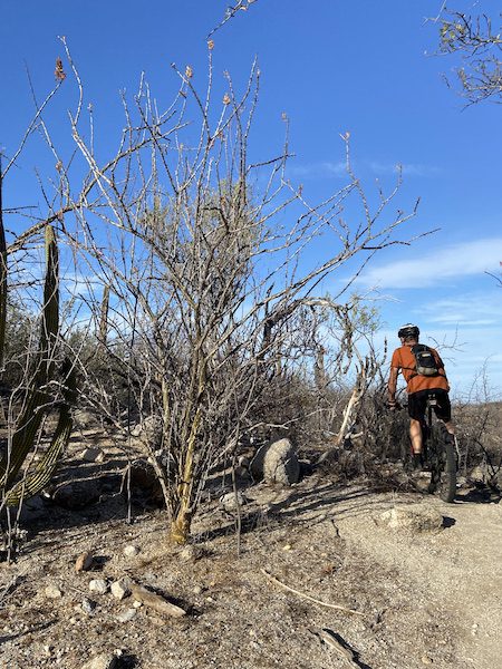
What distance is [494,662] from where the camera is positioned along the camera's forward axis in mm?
3189

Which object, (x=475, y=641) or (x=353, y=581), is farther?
(x=353, y=581)

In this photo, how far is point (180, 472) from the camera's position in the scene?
435 centimetres

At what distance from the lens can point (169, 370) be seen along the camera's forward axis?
168 inches

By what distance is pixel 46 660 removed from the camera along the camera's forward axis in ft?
9.91

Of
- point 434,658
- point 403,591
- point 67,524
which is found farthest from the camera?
point 67,524

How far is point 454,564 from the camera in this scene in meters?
4.28

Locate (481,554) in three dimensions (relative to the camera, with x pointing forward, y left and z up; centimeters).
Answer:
(444, -173, -165)

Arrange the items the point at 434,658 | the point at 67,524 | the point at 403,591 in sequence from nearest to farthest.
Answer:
the point at 434,658 → the point at 403,591 → the point at 67,524

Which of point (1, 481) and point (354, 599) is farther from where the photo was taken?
point (1, 481)

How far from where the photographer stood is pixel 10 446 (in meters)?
4.12

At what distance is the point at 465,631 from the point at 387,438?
12.7 feet

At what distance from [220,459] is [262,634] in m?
1.32

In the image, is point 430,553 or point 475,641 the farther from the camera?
point 430,553

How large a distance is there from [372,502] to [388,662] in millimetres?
2309

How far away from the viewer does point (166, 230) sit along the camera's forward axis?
4.22 meters

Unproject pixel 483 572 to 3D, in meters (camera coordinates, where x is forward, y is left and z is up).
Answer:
(4.19, -1.64, -1.68)

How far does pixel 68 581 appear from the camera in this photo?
12.7 feet

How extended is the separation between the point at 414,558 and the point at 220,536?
1.45 m

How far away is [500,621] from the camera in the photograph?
11.8 ft

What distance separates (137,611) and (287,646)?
2.98 feet

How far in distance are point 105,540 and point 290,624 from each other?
68.1 inches

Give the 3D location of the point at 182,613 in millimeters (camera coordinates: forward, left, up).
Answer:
(3389, 392, -1598)
